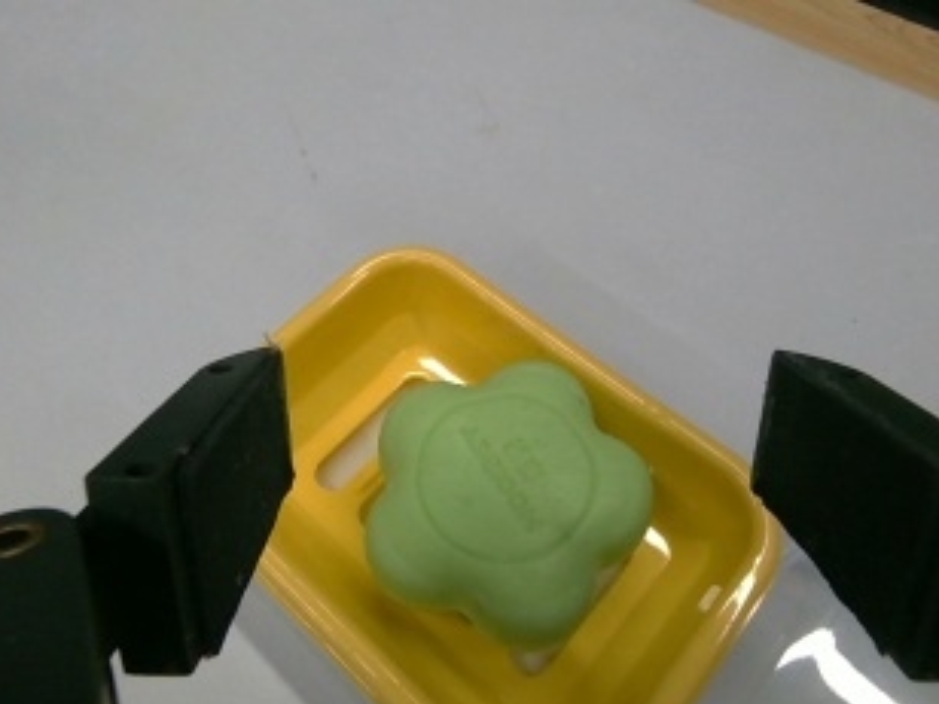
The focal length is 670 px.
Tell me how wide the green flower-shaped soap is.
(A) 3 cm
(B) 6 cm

B

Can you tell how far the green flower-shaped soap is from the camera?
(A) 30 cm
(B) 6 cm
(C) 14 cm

C

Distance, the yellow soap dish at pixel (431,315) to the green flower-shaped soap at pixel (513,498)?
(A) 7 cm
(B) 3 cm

A

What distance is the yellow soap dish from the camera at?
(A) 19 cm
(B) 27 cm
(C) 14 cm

A

